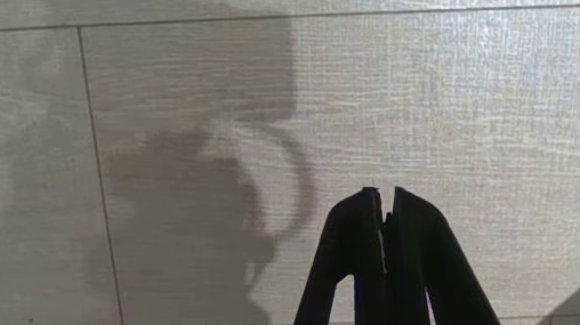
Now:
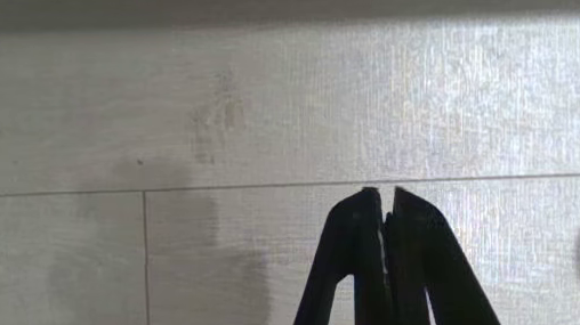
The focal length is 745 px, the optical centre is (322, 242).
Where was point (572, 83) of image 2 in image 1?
out of view
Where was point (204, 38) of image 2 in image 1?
out of view
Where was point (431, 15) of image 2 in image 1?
out of view
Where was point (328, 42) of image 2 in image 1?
out of view
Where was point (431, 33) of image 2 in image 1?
out of view
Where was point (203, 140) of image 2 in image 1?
out of view
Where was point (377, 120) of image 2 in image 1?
out of view
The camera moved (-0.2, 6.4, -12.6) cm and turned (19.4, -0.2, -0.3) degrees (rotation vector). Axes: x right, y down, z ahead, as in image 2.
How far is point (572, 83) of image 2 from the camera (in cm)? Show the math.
Match in image 1: out of view, so can't triangulate
Depth by eye: about 56.4 cm
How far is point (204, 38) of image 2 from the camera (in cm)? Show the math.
Match in image 1: out of view, so can't triangulate
Depth by eye: about 56.8 cm
